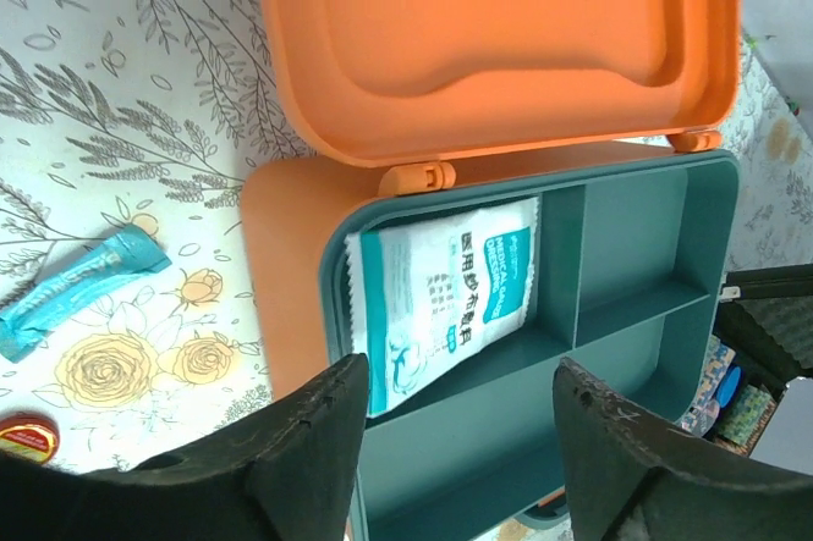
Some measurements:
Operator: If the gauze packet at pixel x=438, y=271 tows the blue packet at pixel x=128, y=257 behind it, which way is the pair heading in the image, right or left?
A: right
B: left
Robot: A
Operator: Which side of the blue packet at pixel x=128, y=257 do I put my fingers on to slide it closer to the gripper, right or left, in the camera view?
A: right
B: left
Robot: B
